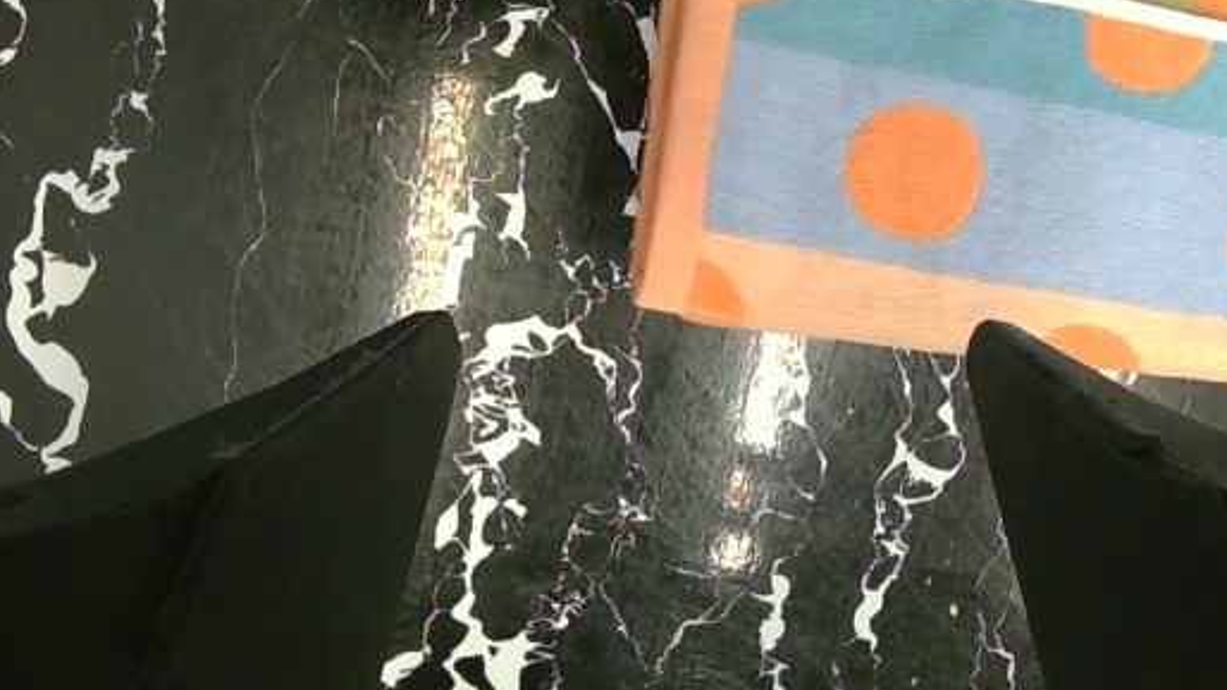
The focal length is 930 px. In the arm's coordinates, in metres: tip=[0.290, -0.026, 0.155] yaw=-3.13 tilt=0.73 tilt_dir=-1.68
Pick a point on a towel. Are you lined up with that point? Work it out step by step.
Towel: pixel (1185, 170)
Going straight down, the gripper lands at: (667, 220)
Gap right in the picture ≈ 0.168 m
Gap up in the picture ≈ 0.016 m
Picture right, in the arm's axes = (cos(yaw), sin(yaw)) = (cos(-3.13), sin(-3.13)) = (-1.000, -0.012)
Picture up, in the arm's axes = (-sin(yaw), cos(yaw)) = (0.012, -1.000)
Move = gap right × picture right + gap up × picture up = 0.168 × (-1.000, -0.012) + 0.016 × (0.012, -1.000) = (-0.168, -0.018) m
New position = tip + move = (0.290, -0.026) + (-0.168, -0.018) = (0.122, -0.044) m
Length of the move = √((-0.168)² + (-0.018)²) = 0.169 m
Lined up (within 0.02 m)? 0.169 ≥ 0.02, so no
